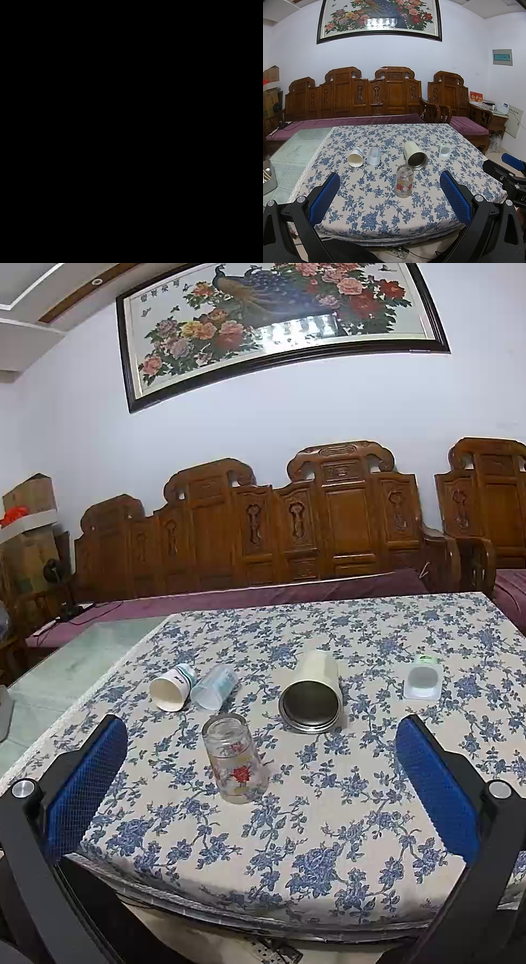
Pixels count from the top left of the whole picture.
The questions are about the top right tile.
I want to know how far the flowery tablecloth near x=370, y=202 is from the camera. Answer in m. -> 0.361 m
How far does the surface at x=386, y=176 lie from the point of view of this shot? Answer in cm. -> 47.9 cm
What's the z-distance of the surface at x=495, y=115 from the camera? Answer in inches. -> 49.6 in
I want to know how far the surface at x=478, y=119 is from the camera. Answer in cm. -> 144.1 cm
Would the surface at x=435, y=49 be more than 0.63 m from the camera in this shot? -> yep
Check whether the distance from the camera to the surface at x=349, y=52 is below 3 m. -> yep
